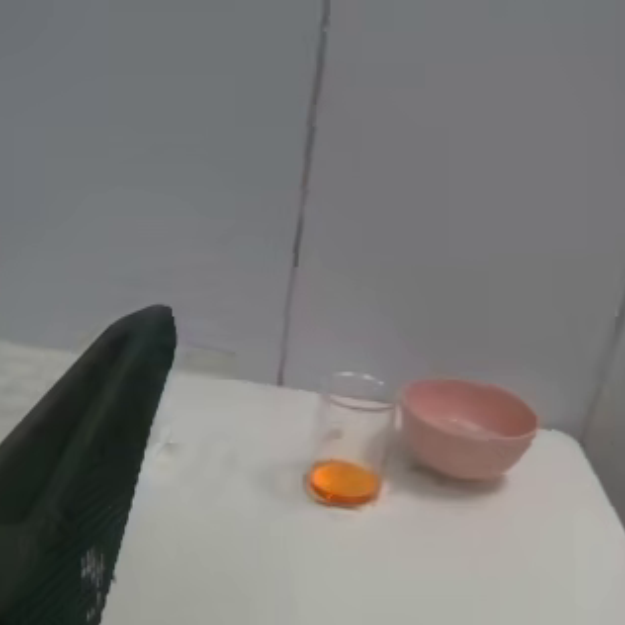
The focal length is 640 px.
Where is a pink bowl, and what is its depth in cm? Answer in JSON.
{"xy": [477, 451], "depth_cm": 62.1}
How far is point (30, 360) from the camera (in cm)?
80.2
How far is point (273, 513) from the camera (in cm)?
58.1
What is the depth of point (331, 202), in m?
0.749
